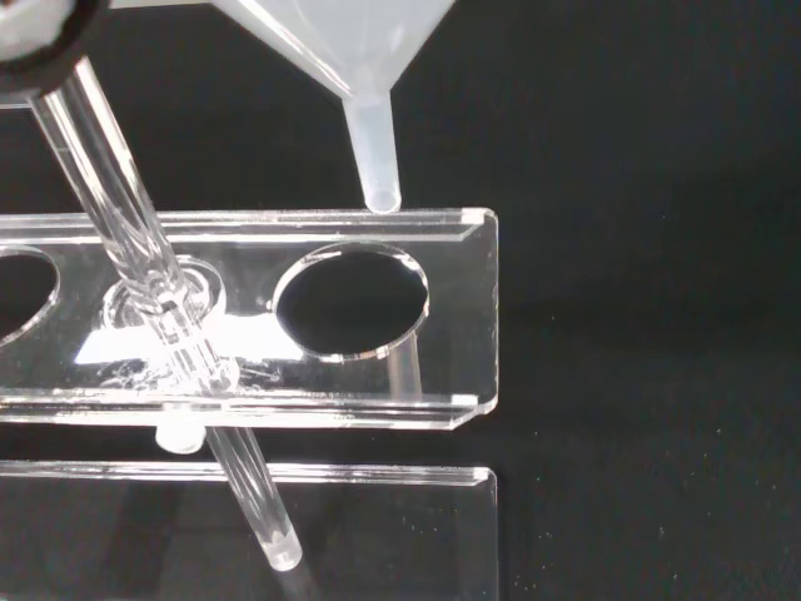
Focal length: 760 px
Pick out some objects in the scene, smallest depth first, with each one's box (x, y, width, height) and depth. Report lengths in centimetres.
1. clear glass tube: [31, 59, 206, 333], 18.1 cm
2. clear acrylic rack: [0, 209, 497, 220], 21.4 cm
3. clear glass tube: [207, 427, 96, 144], 28.7 cm

